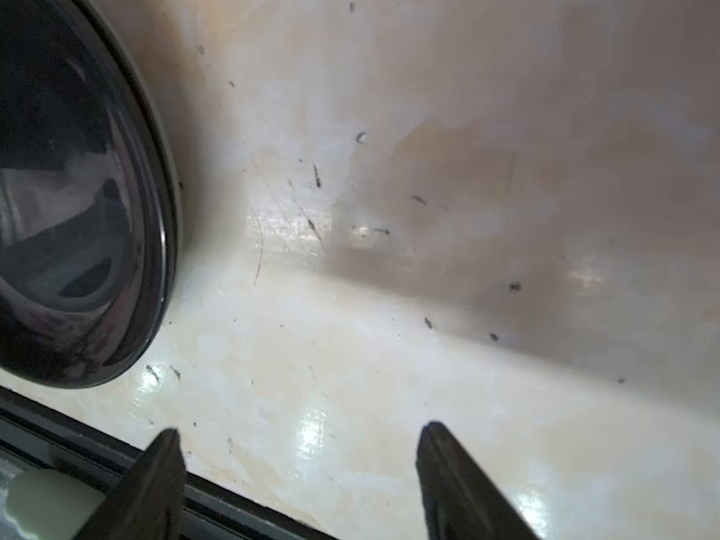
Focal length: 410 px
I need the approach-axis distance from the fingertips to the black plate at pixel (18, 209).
~82 mm
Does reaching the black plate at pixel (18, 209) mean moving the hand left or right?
Left
